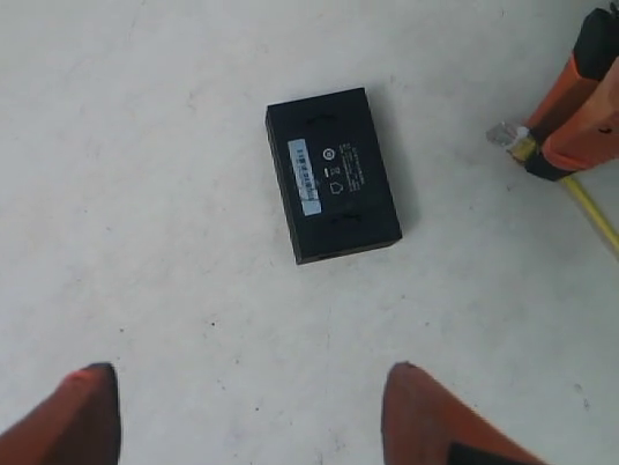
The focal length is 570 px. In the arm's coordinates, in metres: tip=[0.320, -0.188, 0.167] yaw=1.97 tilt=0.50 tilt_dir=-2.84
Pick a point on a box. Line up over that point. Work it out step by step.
Box: at (333, 174)
Where the gripper would land: (232, 359)
Offset right in the picture ≈ 0.049 m
Offset up in the picture ≈ 0.094 m
Picture right, in the arm's axes = (cos(yaw), sin(yaw)) = (cos(1.97), sin(1.97)) = (-0.389, 0.921)
Picture up, in the arm's axes = (-sin(yaw), cos(yaw)) = (-0.921, -0.389)
Move = offset right × picture right + offset up × picture up = 0.049 × (-0.389, 0.921) + 0.094 × (-0.921, -0.389) = (-0.106, 0.009) m
Target = tip + move = (0.320, -0.188) + (-0.106, 0.009) = (0.214, -0.179) m
Length of the move = √((-0.106)² + 0.009²) = 0.106 m
Lined up to begin with (within 0.02 m)? 0.106 ≥ 0.02, so no
